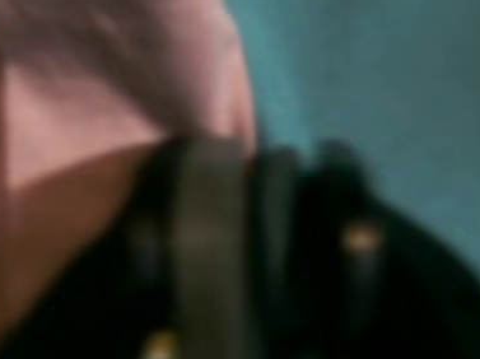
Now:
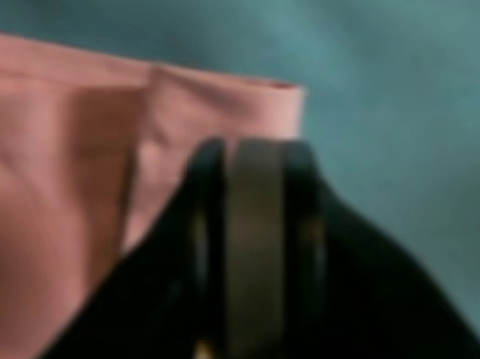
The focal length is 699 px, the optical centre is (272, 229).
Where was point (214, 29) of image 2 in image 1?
out of view
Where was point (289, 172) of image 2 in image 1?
on the gripper
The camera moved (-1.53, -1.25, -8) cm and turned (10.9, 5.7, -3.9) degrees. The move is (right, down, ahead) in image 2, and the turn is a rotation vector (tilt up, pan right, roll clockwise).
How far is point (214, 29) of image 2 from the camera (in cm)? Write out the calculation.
In image 1: out of view, so can't triangulate
Depth: about 17.8 cm
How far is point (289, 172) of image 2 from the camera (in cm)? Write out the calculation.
In image 1: it moves with the camera, so can't triangulate
Depth: about 9.9 cm
